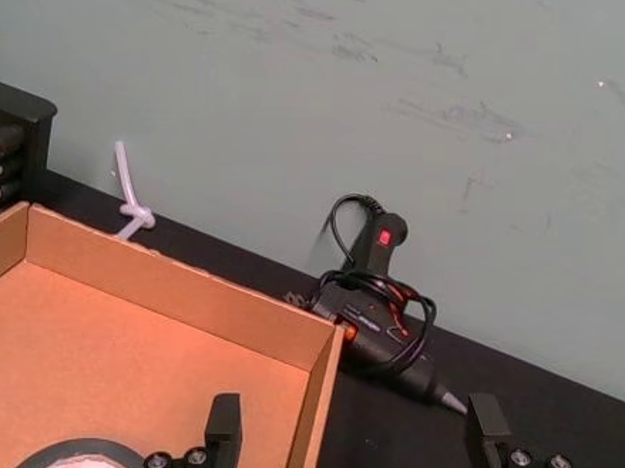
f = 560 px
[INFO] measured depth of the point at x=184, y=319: 343 mm
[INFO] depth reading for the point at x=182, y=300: 337 mm
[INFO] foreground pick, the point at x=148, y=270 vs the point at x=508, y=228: the point at x=148, y=270
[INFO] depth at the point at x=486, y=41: 349 mm
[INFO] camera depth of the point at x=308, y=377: 339 mm
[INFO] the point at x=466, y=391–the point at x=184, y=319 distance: 192 mm
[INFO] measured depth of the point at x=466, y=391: 374 mm
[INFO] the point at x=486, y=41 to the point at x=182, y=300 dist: 246 mm
